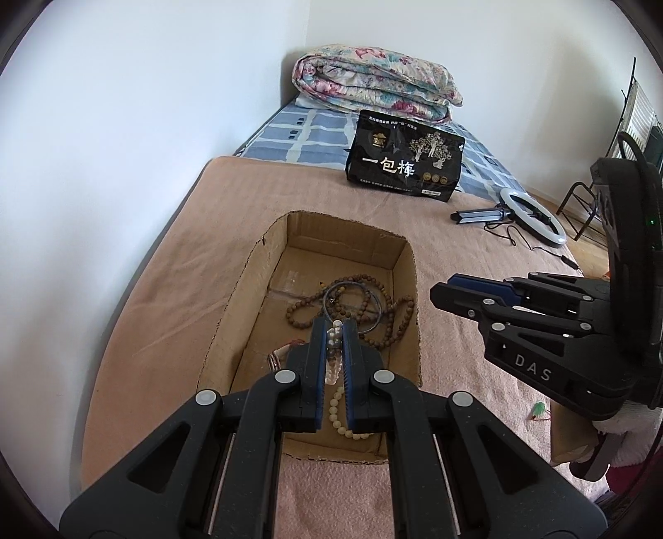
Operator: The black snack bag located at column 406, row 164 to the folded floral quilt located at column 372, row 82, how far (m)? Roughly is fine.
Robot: They're about 0.67 meters apart.
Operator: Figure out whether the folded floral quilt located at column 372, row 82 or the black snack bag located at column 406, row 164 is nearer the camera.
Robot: The black snack bag, I think.
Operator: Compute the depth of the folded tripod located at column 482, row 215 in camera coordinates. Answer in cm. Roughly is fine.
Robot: The depth is 48 centimeters.
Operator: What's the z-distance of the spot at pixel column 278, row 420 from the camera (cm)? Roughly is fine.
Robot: I'd say 6 centimeters.
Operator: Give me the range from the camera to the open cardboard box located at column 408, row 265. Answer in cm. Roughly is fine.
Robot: I'd say 30 centimeters.
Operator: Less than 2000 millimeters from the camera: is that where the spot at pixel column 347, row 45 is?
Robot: Yes.
